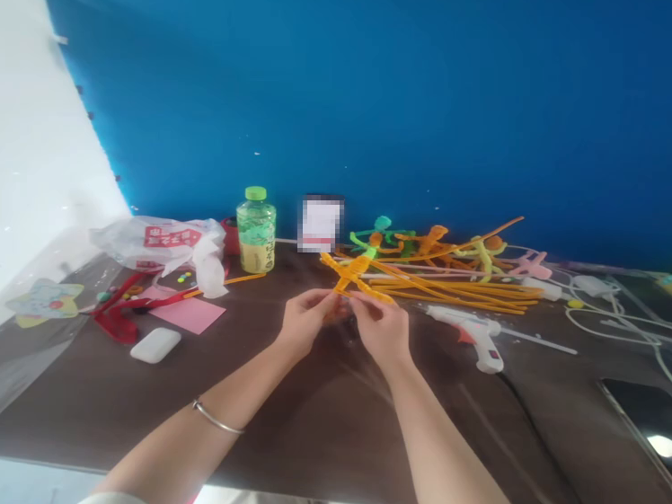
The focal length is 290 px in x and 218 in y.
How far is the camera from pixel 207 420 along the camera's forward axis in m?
0.26

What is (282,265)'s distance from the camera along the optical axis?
0.58 metres

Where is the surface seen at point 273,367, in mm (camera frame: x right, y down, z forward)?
(-68, 166, 308)

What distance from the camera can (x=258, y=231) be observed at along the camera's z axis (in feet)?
1.43

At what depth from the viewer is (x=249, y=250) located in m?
0.47

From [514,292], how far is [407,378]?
361mm

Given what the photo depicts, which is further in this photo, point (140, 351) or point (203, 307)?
point (203, 307)

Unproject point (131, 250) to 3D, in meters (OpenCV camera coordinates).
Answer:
(-0.353, -0.003, 0.450)

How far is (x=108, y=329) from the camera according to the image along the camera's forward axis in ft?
1.18

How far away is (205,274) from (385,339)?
0.916ft

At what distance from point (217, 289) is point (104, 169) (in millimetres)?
363

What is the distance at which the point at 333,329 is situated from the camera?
43.4cm

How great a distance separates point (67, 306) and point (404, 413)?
46.2 cm

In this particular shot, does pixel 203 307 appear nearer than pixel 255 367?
No

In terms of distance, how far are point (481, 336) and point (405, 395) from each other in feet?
0.64

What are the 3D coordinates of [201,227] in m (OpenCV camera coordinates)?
(-0.255, -0.062, 0.512)

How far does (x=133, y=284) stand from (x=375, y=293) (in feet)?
1.31

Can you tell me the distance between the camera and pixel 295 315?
36.0 cm

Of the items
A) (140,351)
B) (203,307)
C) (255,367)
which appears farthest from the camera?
(203,307)

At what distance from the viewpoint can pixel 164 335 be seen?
355 mm

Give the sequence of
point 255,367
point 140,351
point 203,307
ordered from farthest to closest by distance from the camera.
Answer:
1. point 203,307
2. point 140,351
3. point 255,367

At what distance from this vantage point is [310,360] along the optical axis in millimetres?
387
